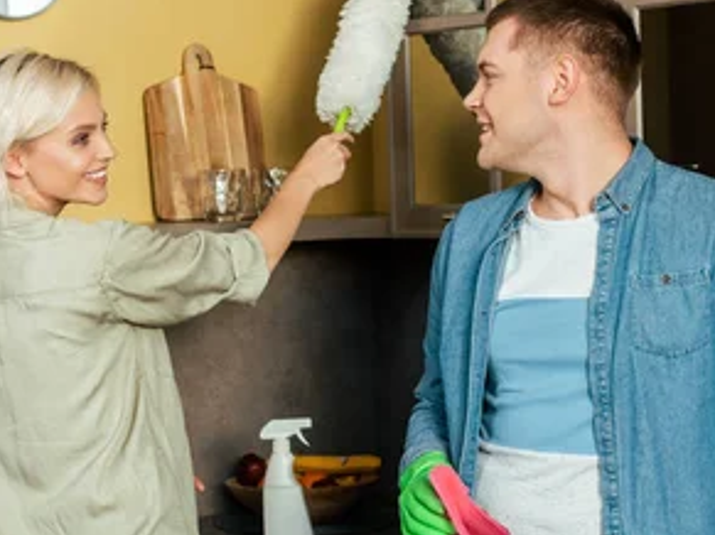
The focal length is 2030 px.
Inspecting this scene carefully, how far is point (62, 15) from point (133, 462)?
109 cm

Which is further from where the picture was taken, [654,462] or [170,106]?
[170,106]

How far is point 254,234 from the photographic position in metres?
3.09

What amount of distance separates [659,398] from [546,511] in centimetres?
20

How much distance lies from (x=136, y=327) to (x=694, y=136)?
892mm

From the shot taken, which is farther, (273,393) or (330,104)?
(273,393)

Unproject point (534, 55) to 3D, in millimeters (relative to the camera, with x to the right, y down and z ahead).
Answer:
(229, -275, 2625)

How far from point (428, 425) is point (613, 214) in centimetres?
45

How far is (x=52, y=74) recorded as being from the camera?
9.83 feet

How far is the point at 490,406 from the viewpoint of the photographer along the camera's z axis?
106 inches

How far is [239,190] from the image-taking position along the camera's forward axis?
12.1 feet

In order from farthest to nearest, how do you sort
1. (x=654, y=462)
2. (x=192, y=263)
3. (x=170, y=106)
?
(x=170, y=106)
(x=192, y=263)
(x=654, y=462)

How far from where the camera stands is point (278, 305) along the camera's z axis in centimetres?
413

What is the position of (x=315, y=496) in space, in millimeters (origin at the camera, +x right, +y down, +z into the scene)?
(-78, 427, 3783)

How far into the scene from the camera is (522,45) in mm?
2633

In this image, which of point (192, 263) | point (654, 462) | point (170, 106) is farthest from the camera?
point (170, 106)

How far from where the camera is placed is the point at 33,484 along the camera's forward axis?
118 inches

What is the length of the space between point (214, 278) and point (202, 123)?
85 cm

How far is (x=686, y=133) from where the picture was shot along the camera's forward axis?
3090 mm

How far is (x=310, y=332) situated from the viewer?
4183 mm

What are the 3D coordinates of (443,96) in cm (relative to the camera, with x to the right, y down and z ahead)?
(15, -30, 360)

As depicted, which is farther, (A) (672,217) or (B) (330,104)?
(B) (330,104)
